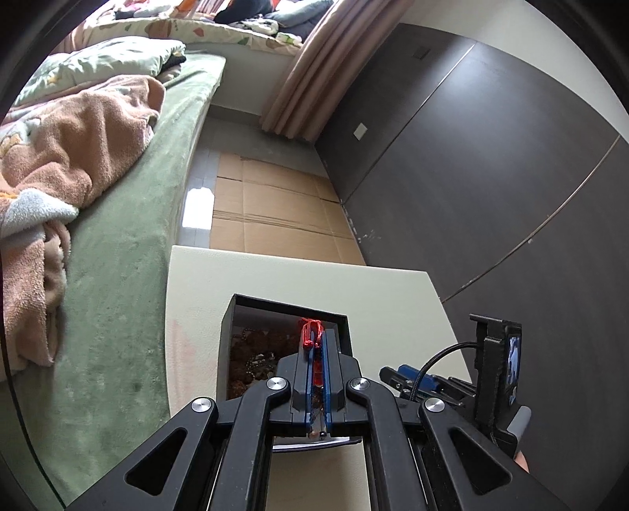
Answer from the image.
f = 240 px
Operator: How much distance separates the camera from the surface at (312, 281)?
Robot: 11.8 inches
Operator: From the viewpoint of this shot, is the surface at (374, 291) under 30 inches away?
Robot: yep
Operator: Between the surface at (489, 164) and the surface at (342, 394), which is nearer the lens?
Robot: the surface at (342, 394)
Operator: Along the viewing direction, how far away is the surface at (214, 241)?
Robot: 31.1 inches
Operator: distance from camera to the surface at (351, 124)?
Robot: 49.6 inches
